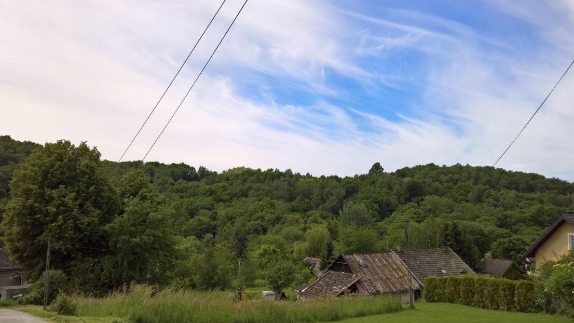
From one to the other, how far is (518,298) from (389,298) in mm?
7571

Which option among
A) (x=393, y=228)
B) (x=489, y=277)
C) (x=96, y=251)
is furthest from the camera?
(x=393, y=228)

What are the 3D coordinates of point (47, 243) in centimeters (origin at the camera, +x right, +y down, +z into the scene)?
(-1904, 654, 3146)

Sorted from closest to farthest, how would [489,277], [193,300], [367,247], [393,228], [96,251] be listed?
1. [193,300]
2. [489,277]
3. [96,251]
4. [367,247]
5. [393,228]

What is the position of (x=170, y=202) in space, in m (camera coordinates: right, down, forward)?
(-13.24, 4.63, 45.38)

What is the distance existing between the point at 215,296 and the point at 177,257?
812 inches

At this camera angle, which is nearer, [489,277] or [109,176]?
[489,277]

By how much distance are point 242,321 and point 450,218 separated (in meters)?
71.8

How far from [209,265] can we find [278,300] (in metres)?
27.8

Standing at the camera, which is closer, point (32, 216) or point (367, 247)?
point (32, 216)

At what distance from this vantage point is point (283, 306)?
19624 mm

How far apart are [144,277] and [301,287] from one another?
19259 mm

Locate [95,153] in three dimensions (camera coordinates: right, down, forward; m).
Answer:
(-17.73, -0.69, 36.70)

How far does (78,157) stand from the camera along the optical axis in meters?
35.0

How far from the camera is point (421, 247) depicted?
6320cm

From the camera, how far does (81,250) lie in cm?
3420

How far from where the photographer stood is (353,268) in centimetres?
3412

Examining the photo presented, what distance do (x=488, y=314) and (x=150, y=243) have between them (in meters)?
24.9

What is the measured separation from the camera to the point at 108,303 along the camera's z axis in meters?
17.6

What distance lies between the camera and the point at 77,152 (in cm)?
3538

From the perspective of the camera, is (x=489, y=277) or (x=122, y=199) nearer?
(x=489, y=277)

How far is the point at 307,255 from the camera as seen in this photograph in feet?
233

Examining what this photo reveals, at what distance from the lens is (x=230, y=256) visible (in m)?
59.9
